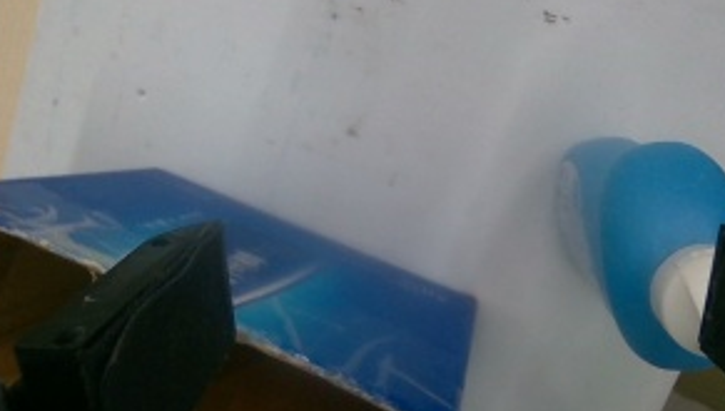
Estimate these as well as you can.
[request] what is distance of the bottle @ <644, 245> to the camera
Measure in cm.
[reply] 17.5cm
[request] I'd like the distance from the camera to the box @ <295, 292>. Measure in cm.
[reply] 26.5cm
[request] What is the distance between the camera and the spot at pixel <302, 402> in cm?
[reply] 34.6cm
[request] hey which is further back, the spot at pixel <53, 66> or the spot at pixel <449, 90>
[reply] the spot at pixel <53, 66>
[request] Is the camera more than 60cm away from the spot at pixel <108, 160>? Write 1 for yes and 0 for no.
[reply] 0
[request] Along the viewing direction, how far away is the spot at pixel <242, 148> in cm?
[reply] 38.3cm
